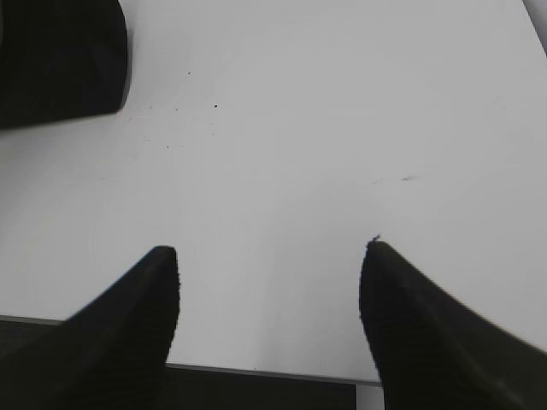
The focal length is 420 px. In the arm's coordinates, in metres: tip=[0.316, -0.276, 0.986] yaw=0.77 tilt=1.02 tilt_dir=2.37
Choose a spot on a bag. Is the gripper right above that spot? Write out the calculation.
Bag: at (60, 61)
Spot straight below the gripper: (281, 394)
Error right in the image: about -0.202 m
Error up in the image: about 0.284 m
Image right, in the arm's axes = (cos(yaw), sin(yaw)) = (cos(0.77), sin(0.77)) = (0.718, 0.696)
Image up, in the arm's axes = (-sin(yaw), cos(yaw)) = (-0.696, 0.718)
Move = error right * image right + error up * image up = -0.202 * (0.718, 0.696) + 0.284 * (-0.696, 0.718) = (-0.343, 0.063) m
Target = tip + move = (0.316, -0.276) + (-0.343, 0.063) = (-0.027, -0.213) m
Length of the move = sqrt((-0.343)^2 + 0.063^2) = 0.349 m
Lined up (within 0.02 m)? 0.349 >= 0.02, so no
